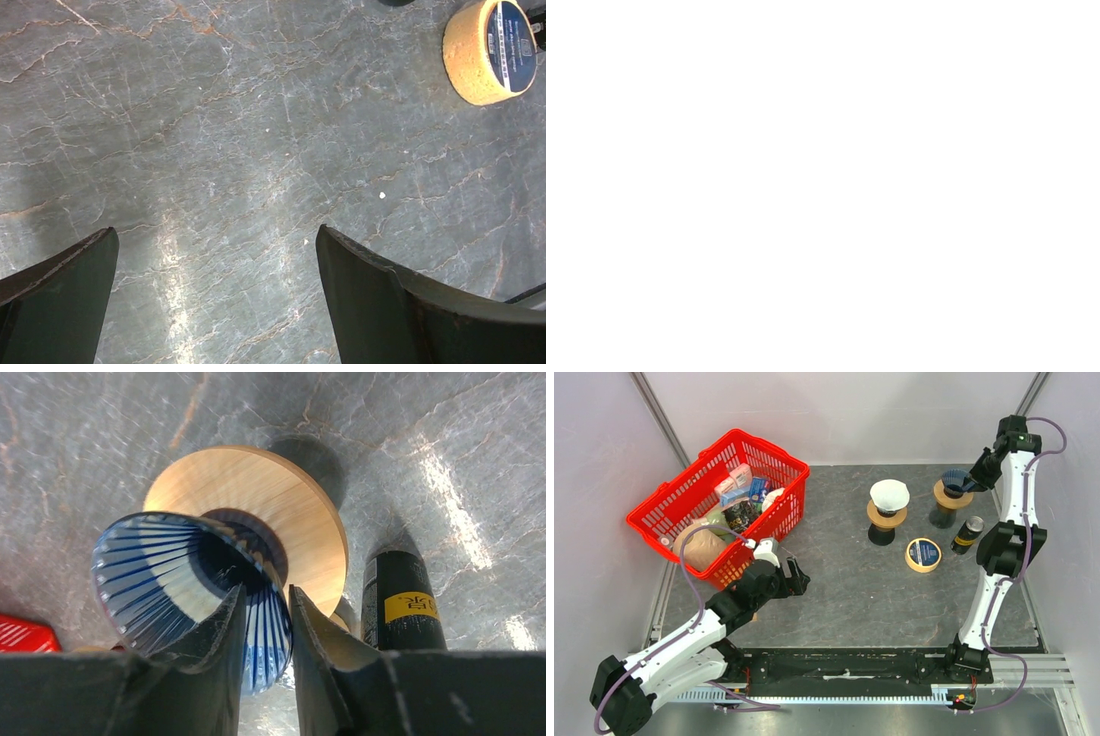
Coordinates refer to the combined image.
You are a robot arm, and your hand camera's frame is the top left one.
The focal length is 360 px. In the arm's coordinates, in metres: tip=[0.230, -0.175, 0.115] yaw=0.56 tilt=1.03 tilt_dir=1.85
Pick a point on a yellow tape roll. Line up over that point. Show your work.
Yellow tape roll: at (487, 52)
Going straight down, the gripper lands at: (151, 231)
Offset right in the image ≈ 0.319 m
Offset up in the image ≈ 0.173 m
Image right, in the arm's axes = (cos(yaw), sin(yaw)) = (cos(0.56), sin(0.56)) = (0.847, 0.531)
Image up, in the arm's axes = (-sin(yaw), cos(yaw)) = (-0.531, 0.847)
Move = offset right × image right + offset up × image up = 0.319 × (0.847, 0.531) + 0.173 × (-0.531, 0.847) = (0.178, 0.316) m
Target = tip + move = (0.230, -0.175) + (0.178, 0.316) = (0.408, 0.141) m
Length of the move = √(0.178² + 0.316²) = 0.363 m
Already lined up (within 0.02 m)? 0.363 ≥ 0.02, so no
